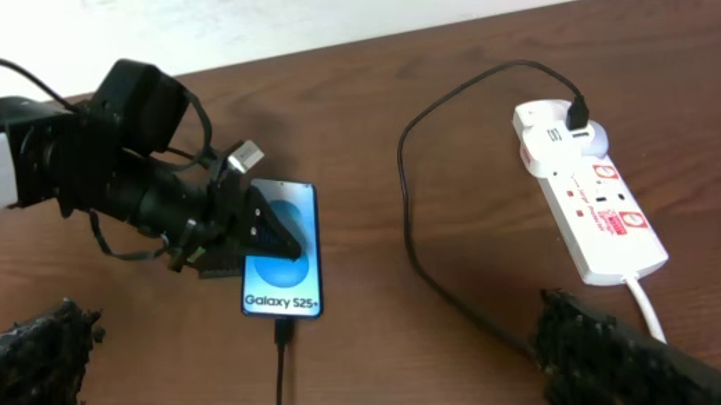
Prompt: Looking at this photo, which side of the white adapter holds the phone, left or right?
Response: left

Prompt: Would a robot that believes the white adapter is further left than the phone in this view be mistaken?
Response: yes

